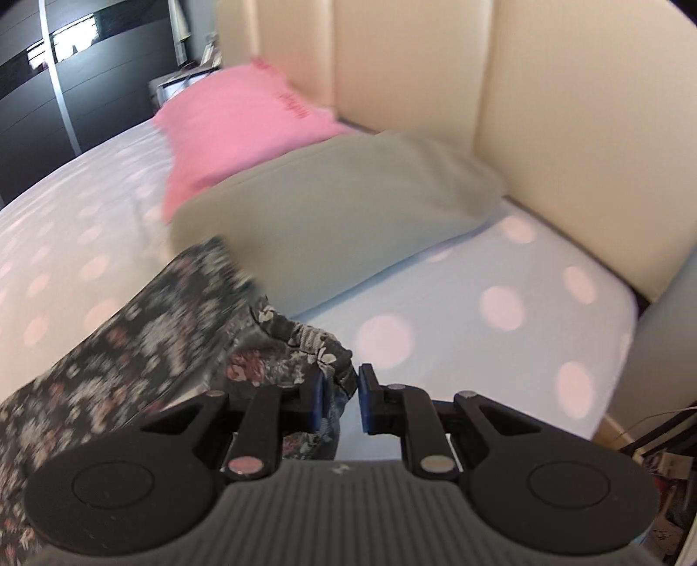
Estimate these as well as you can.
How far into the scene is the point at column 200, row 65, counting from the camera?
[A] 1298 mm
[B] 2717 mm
A
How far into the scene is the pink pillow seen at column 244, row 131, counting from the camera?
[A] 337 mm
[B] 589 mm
B
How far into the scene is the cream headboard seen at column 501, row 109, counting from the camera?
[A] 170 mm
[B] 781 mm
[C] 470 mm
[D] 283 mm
C
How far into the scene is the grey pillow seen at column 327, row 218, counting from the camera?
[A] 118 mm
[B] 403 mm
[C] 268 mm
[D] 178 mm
B
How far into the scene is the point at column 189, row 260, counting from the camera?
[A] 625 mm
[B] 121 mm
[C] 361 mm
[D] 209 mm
C
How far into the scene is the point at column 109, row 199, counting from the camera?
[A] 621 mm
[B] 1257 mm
A
